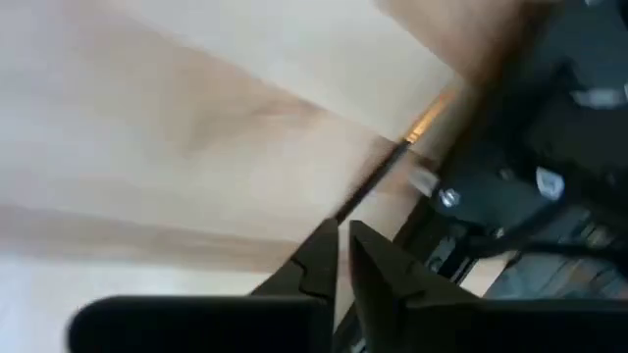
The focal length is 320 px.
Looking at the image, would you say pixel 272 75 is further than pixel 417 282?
Yes

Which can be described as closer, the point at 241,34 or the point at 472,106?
the point at 241,34

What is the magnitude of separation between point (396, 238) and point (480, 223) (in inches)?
2.00

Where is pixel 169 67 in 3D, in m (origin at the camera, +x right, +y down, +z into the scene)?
(-0.046, -0.035, 0.100)

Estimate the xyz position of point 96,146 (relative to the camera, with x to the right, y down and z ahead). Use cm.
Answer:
(-7.0, -1.0, 10.2)

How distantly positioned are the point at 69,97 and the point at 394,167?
0.142m

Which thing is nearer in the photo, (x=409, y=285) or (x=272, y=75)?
(x=409, y=285)

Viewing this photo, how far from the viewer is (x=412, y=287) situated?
0.062 m

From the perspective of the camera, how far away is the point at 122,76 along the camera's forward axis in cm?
9.5

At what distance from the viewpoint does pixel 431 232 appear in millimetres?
197

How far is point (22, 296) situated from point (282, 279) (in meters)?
0.113

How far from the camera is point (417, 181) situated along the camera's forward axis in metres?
0.181

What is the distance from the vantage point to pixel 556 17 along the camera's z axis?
0.149m

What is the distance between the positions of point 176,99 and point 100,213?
0.163ft

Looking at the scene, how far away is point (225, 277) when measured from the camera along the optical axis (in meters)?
0.156

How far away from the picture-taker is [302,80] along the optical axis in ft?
0.404

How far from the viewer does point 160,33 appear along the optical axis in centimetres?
9.4

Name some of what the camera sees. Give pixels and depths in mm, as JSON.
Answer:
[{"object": "thin dark brush", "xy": [378, 176], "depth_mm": 170}]
